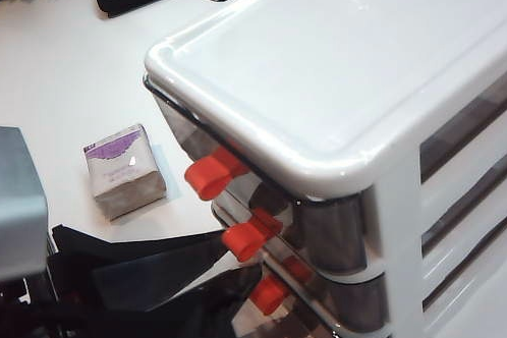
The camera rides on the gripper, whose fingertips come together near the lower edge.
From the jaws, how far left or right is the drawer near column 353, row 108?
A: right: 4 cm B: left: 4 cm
A: right: 4 cm

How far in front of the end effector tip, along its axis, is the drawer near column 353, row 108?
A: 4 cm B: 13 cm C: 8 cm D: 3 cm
C: 8 cm

